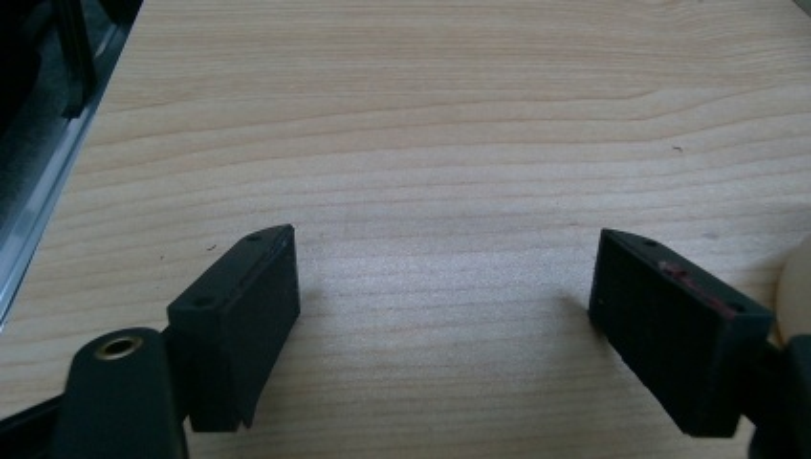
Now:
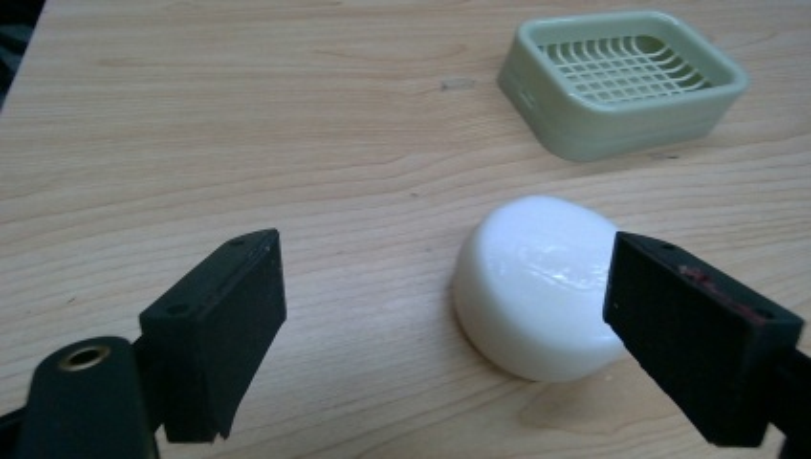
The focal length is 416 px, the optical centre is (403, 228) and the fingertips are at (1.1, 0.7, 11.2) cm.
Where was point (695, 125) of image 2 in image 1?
out of view
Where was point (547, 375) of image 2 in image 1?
out of view
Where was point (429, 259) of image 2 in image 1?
[715, 250]
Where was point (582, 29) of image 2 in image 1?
out of view
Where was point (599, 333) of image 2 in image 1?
out of view
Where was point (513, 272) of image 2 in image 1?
out of view
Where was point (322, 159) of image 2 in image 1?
[535, 86]
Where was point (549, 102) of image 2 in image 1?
out of view
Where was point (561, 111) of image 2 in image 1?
out of view
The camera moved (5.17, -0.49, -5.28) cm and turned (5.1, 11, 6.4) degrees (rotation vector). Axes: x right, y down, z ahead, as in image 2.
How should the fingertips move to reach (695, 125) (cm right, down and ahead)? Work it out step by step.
Match in image 1: out of view, so can't triangulate
Depth by eye ≈ 23.4 cm
Right of the camera ≈ 16.6 cm
Down from the camera ≈ -5.9 cm
From the fingertips = (right, down, depth) - fingertips = (16.6, -5.9, 23.4) - (1.1, 0.7, 11.2) = (15.5, -6.6, 12.2) cm
Between the fingers? no
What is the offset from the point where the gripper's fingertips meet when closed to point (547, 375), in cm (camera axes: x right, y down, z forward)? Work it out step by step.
Match in image 1: out of view, so can't triangulate
Depth by eye ≈ 14.0 cm
Right of the camera = (x - centre x) · depth / focal length = (547 - 403) · 14.0 / 416 = 4.8 cm
Down from the camera = (y - centre y) · depth / focal length = (375 - 228) · 14.0 / 416 = 4.9 cm
From the fingertips = (right, down, depth) - fingertips = (4.8, 4.9, 14.0) - (1.1, 0.7, 11.2) = (3.7, 4.2, 2.8) cm
Between the fingers? no
